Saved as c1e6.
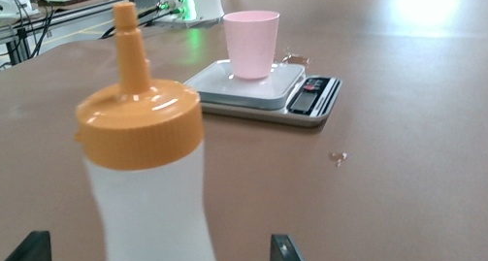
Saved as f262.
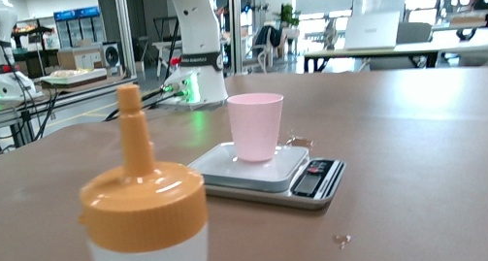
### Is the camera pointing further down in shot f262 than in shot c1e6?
no

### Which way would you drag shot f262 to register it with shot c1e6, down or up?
up

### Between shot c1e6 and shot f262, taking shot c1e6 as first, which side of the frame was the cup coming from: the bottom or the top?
the top

